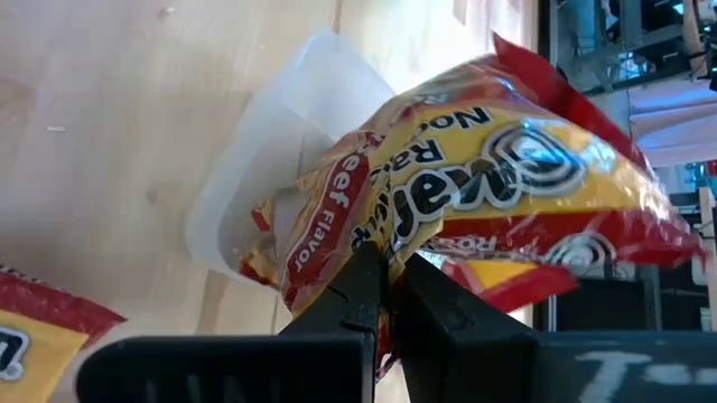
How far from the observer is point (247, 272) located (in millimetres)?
196

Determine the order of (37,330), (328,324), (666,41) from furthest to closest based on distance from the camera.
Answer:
1. (666,41)
2. (37,330)
3. (328,324)

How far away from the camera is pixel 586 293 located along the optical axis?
7.612ft

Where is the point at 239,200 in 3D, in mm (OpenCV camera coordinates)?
(-68, 0, 208)

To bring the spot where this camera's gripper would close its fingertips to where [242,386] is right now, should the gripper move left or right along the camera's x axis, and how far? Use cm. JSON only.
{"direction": "left", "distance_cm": 2.1}

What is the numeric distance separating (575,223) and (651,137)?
4.383 metres

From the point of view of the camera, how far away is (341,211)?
11.9 centimetres

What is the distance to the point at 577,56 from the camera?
10.524 feet

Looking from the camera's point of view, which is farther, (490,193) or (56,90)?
(56,90)

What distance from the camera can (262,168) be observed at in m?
0.219

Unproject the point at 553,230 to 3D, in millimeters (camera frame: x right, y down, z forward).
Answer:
(49, 7, 89)

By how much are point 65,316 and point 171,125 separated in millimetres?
99

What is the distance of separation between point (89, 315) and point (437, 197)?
136 millimetres

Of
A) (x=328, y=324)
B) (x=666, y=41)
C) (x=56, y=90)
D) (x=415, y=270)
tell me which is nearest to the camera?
(x=328, y=324)

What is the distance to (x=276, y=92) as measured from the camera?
9.05 inches

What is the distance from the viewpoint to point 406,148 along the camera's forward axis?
3.99 inches

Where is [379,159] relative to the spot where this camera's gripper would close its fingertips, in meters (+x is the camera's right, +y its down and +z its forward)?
(-0.004, -0.031, 0.002)

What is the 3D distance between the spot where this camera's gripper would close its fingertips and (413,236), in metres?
0.024

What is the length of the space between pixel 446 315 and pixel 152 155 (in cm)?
17.0

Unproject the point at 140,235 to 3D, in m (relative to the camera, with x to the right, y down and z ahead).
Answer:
(-0.104, 0.017, 0.173)

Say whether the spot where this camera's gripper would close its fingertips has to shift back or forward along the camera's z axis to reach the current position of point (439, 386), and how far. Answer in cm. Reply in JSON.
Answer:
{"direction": "back", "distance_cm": 4.4}

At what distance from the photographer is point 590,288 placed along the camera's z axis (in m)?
2.321

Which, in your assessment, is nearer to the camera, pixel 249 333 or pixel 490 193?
pixel 490 193

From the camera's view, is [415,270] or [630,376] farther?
[415,270]

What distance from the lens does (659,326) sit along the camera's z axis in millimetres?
2058

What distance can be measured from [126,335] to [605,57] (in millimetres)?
3843

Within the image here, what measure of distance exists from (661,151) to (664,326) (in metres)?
2.068
